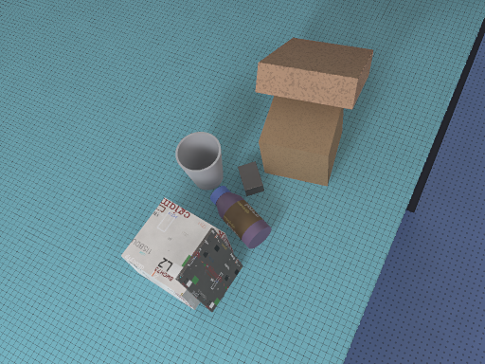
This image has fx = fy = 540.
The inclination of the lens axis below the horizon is 63°.
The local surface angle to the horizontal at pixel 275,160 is 90°.
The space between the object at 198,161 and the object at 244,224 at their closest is 1.5 cm.
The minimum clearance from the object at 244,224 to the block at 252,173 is 1.1 cm.
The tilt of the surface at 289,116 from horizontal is 0°.
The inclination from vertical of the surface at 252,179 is 90°.
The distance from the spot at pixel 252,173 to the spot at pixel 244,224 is 9.1 cm.
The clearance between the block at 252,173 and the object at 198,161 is 2.3 cm.
